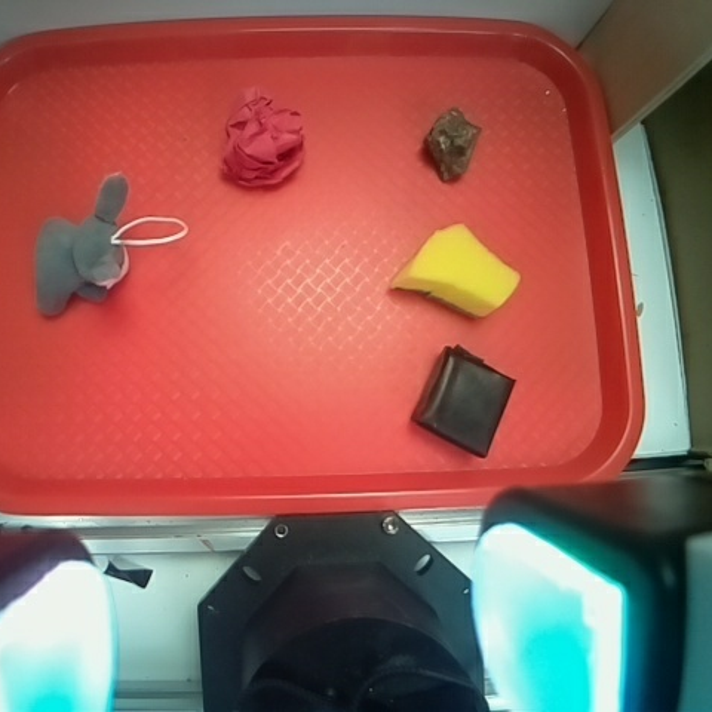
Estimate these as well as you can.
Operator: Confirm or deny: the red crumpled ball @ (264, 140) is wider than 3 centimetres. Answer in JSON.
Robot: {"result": true}
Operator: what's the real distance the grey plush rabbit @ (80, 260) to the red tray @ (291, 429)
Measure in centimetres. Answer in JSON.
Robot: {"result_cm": 15.1}
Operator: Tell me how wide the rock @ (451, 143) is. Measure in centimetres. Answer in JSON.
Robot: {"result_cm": 3.1}
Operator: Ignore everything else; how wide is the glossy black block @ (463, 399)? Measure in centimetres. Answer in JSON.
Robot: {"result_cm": 4.5}
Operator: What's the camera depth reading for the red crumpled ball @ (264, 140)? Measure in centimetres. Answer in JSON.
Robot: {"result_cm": 27.2}
